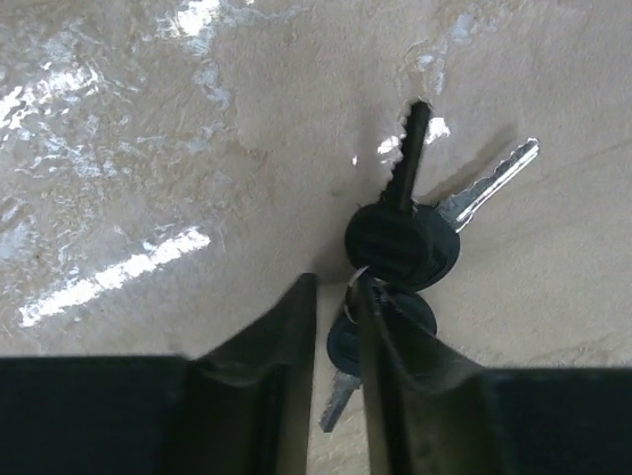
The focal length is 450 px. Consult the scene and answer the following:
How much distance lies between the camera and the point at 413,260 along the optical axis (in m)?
0.138

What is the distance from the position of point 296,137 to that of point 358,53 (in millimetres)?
30

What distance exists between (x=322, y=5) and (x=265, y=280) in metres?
0.087

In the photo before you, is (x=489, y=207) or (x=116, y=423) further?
(x=489, y=207)

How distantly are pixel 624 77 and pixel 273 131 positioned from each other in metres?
0.112

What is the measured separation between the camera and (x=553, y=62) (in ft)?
0.431

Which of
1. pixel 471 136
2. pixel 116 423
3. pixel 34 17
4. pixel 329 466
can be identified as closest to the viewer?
pixel 116 423

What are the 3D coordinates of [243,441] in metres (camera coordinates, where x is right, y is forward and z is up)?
(-0.009, 0.056, -0.025)

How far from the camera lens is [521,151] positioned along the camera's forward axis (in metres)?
0.142

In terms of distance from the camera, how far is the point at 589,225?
0.510ft

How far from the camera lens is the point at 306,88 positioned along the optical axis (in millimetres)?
130

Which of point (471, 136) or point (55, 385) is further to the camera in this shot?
point (471, 136)

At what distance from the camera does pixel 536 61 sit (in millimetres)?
131

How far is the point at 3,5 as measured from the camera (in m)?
0.116

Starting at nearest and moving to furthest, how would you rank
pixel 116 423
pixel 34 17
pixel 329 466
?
1. pixel 116 423
2. pixel 34 17
3. pixel 329 466

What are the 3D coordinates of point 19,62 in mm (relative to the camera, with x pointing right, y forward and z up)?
(-79, 122, 47)

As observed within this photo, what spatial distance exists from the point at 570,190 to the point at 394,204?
0.213ft

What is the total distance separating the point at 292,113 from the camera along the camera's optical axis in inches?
5.21

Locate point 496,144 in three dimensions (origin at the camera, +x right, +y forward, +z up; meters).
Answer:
(0.058, 0.141, 0.030)

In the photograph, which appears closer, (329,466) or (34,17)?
(34,17)

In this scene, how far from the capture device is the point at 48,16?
118mm

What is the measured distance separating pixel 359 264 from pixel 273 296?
0.033 metres

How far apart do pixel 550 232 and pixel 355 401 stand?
99 mm
